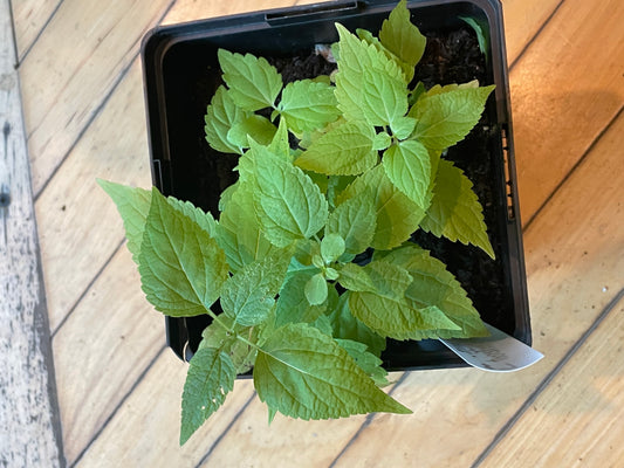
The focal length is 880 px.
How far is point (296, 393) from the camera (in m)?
0.24
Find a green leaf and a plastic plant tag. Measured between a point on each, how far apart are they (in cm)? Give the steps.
Green leaf: at (315, 377), depth ≈ 24.3 cm
Plastic plant tag: at (494, 351), depth ≈ 27.8 cm
Gap across the image ≈ 5.7 cm
Depth gap = 27.8 - 24.3 = 3.5 cm
Distance = sqrt(gap across the image^2 + depth gap^2) = sqrt(5.7^2 + 3.5^2) = 6.7 cm
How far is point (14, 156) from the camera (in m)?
0.40
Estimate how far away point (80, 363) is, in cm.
39.5
